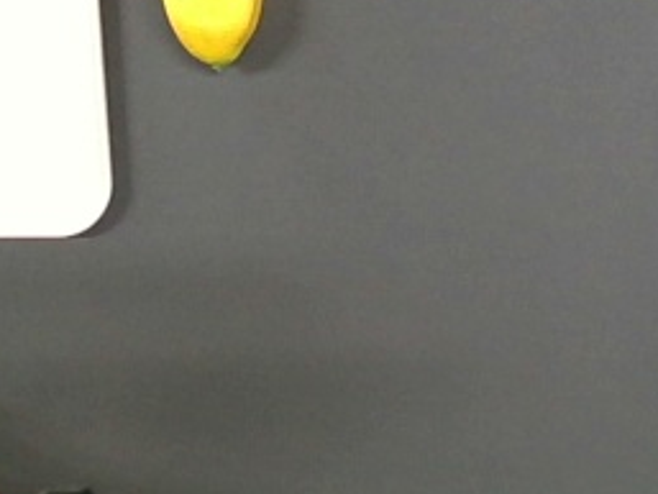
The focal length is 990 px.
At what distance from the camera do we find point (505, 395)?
0.634 meters

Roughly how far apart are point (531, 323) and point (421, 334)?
0.229ft

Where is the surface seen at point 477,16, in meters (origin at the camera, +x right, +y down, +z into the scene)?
(0.089, -0.138, 0.576)

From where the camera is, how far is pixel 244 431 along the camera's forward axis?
0.661 metres

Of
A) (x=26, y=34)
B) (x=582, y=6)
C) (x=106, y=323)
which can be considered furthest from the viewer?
(x=106, y=323)

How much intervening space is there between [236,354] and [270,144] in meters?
0.138

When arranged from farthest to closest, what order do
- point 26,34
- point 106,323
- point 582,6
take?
1. point 106,323
2. point 26,34
3. point 582,6

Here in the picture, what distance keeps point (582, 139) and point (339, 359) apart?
0.207 m

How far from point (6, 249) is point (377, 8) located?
0.279 m

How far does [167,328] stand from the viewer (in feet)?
2.130

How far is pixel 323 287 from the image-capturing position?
630 mm

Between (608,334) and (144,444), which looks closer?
(608,334)

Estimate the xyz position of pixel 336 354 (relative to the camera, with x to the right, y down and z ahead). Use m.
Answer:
(0.006, 0.068, 0.640)

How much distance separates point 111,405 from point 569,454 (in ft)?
0.979

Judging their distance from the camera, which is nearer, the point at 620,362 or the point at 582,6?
the point at 582,6

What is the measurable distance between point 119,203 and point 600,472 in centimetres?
35.2

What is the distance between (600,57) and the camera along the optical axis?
573mm

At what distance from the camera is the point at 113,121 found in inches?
24.38

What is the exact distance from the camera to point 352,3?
0.584 metres

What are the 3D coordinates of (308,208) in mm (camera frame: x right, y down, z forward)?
(-12, -25, 618)

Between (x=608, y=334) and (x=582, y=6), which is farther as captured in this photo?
(x=608, y=334)

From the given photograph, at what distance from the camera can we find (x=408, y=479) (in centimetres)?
65.6

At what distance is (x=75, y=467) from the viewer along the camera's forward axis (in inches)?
26.81
